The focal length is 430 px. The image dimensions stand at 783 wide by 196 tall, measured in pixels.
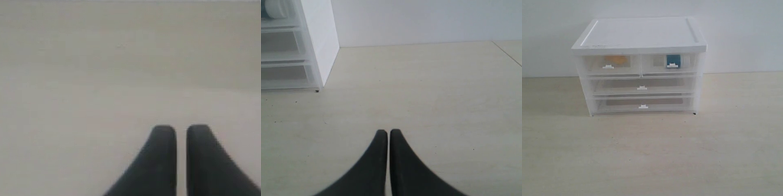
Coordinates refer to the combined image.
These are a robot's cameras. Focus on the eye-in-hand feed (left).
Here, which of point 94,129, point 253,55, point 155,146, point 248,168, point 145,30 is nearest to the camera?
point 155,146

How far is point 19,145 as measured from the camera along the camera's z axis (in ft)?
1.374

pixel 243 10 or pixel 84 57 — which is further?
pixel 243 10

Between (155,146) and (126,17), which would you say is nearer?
(155,146)

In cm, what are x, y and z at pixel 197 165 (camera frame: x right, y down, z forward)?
(1.4, 1.4, 9.3)

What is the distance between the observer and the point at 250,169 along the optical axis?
1.212ft

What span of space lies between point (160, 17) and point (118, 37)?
7.9 centimetres

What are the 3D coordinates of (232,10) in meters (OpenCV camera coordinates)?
(0.151, -0.128, 0.618)

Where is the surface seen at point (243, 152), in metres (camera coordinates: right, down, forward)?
(0.102, 0.050, 0.386)

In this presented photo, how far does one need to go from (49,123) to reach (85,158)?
66mm

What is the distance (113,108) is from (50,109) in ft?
0.212

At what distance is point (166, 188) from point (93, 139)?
33.5 centimetres

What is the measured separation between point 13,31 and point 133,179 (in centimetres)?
54.7

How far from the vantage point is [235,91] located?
0.460 meters

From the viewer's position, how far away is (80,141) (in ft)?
1.366

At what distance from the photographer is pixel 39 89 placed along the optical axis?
48.7 cm

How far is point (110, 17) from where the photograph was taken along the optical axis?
2.039ft

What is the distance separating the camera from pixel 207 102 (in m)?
0.447

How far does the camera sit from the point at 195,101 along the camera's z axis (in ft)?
1.477

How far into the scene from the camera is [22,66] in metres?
0.529

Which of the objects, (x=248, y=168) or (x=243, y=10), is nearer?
(x=248, y=168)

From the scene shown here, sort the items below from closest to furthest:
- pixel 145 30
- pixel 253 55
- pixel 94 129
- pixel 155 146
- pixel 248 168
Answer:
pixel 155 146
pixel 248 168
pixel 94 129
pixel 253 55
pixel 145 30

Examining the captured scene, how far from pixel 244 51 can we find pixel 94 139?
228 mm
